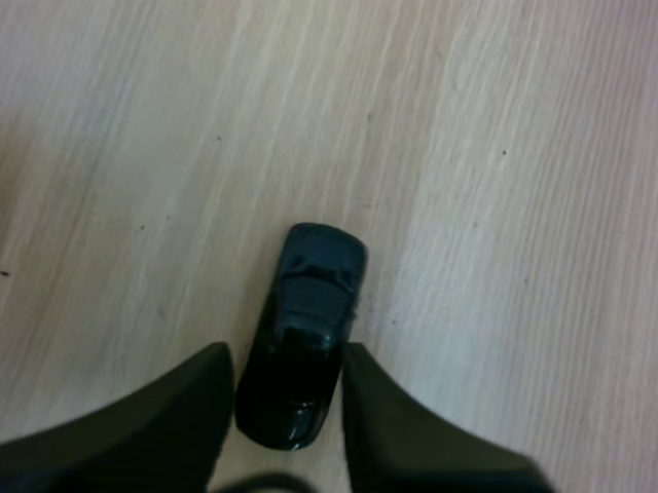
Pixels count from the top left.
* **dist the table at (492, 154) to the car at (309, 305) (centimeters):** 9.0
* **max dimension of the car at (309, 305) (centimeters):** 6.8
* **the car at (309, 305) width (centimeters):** 2.6
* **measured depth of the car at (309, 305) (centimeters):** 11.5
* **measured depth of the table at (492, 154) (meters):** 0.147
